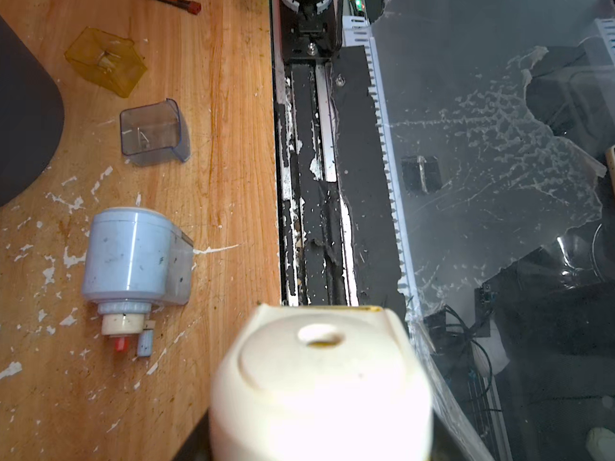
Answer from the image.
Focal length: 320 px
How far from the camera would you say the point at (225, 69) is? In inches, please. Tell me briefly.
Roughly 14.8 inches.
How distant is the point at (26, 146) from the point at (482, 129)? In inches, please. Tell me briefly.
About 18.6 inches apart.
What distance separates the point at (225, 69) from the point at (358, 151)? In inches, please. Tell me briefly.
~7.1 inches
